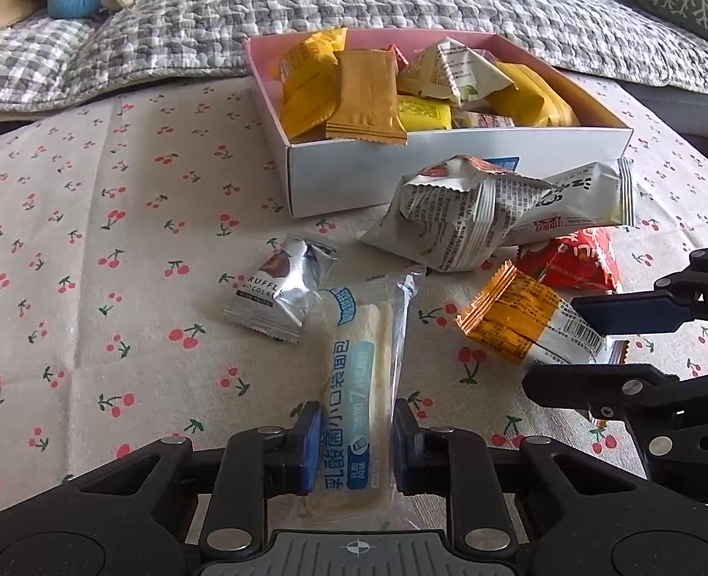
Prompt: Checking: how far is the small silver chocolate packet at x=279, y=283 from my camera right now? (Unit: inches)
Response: Its depth is about 7.7 in.

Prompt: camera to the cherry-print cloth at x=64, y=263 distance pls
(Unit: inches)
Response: Roughly 8.6 in from the viewpoint.

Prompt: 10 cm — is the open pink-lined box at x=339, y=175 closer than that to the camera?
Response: nope

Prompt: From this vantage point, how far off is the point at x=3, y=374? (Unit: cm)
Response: 17.0 cm, roughly.

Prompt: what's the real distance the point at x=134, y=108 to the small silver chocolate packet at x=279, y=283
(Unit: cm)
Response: It comes to 26.7 cm.

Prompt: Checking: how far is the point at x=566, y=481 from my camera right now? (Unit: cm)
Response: Its depth is about 7.1 cm.

